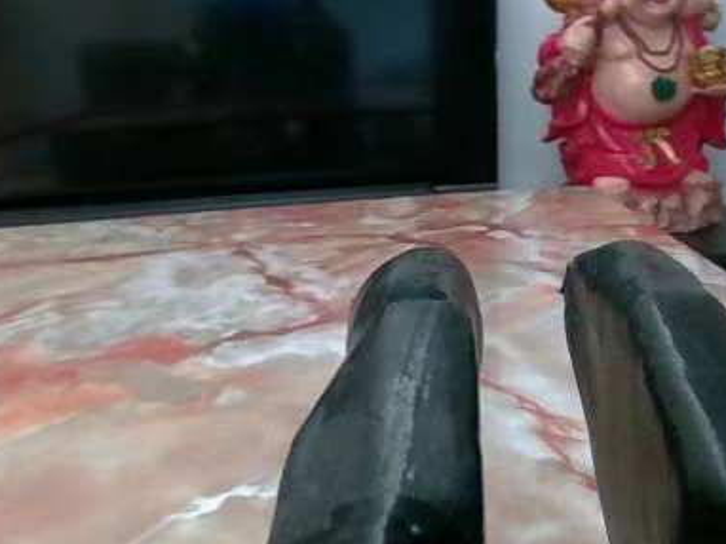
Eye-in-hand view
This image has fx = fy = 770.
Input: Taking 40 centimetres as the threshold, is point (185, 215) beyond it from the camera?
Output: Yes
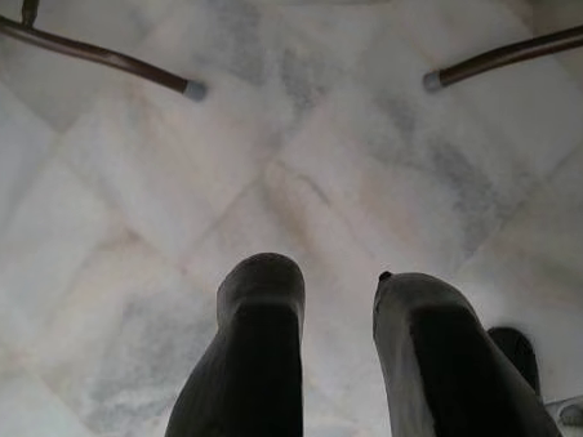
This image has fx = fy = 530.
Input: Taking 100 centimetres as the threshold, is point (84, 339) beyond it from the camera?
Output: No
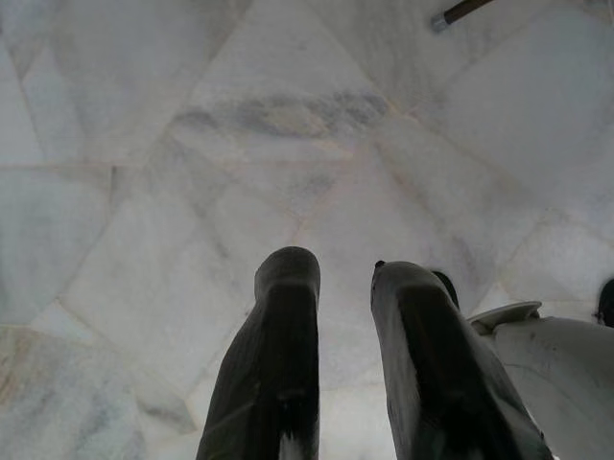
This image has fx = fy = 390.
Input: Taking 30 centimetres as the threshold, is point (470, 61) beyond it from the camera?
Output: Yes
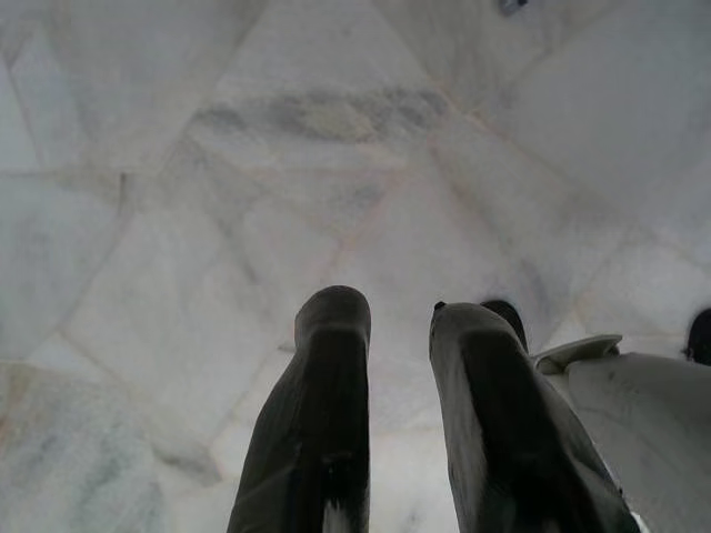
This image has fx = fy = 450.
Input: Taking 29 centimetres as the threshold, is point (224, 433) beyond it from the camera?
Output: Yes
